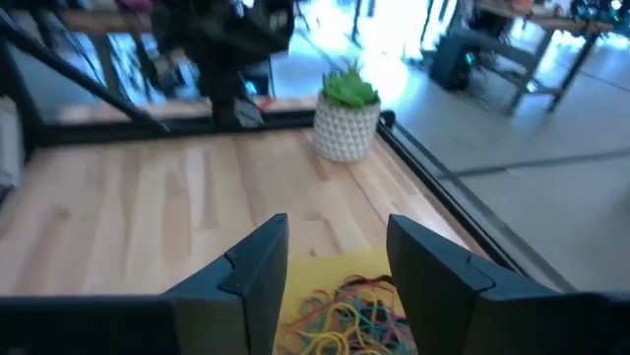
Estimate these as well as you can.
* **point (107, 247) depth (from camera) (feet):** 1.5
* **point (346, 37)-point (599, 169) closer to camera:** point (599, 169)
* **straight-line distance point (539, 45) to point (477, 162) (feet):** 5.3
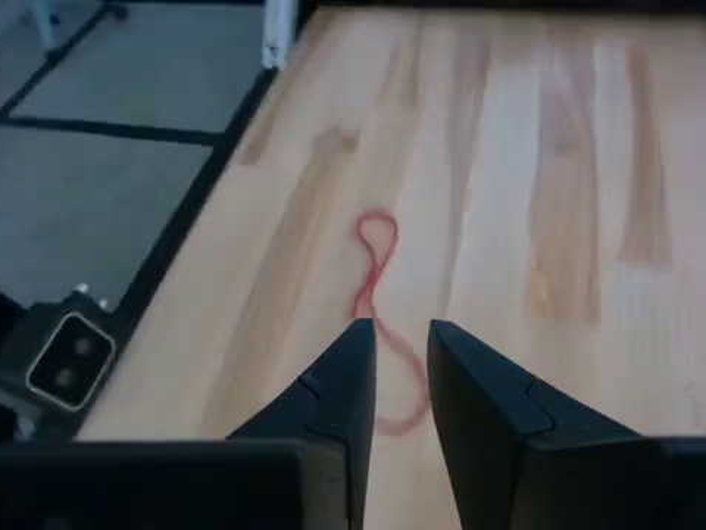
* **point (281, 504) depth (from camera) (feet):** 0.1
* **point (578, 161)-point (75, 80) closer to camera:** point (578, 161)
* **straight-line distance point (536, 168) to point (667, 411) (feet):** 0.6
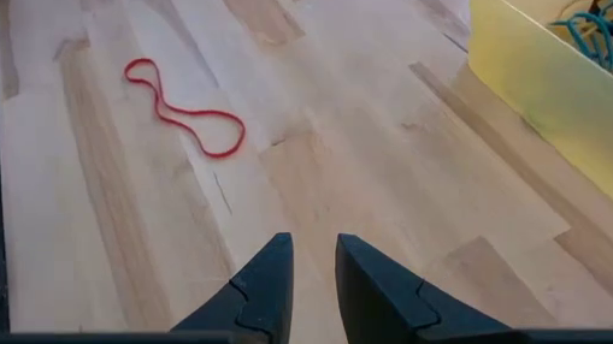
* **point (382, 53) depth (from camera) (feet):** 1.0
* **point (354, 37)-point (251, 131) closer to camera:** point (251, 131)
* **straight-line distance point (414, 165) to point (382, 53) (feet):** 0.4
